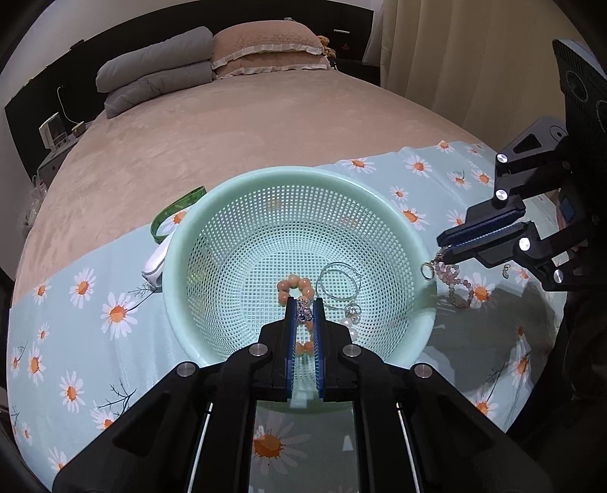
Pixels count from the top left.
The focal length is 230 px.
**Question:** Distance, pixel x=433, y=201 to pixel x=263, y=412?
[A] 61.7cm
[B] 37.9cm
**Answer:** B

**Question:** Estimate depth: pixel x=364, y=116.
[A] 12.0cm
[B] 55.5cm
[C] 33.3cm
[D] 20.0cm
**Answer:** B

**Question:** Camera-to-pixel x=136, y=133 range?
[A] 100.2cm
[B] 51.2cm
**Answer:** B

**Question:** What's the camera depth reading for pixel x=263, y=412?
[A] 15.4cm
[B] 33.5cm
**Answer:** A

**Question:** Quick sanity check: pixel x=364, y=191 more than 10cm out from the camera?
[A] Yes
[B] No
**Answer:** A

